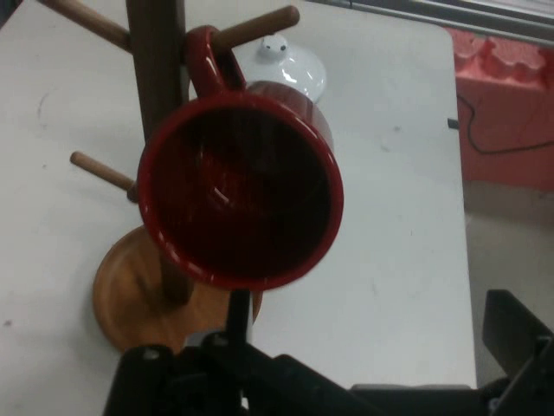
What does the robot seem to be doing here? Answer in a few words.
Hanging or removing a mug
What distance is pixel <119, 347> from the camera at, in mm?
about 439 millimeters
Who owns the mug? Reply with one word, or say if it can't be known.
Unknown
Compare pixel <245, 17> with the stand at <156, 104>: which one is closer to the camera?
the stand at <156, 104>
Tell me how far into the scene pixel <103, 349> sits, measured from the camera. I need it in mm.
about 447 millimeters
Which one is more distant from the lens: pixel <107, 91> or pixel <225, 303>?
pixel <107, 91>
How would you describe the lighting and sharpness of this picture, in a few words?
Dim and slightly soft
